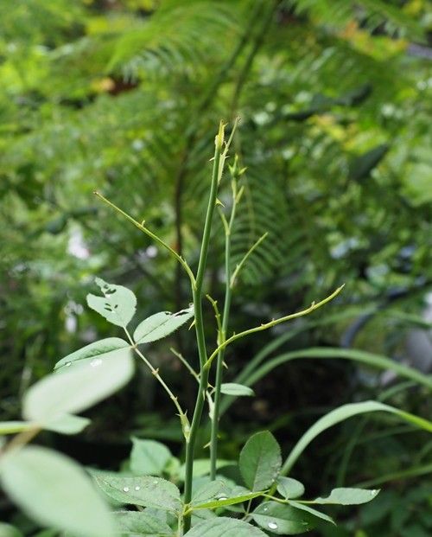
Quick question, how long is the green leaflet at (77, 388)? 51 millimetres
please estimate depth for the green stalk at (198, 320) 591 millimetres
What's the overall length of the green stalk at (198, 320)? 245 millimetres
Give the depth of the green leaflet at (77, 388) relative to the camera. 410 millimetres
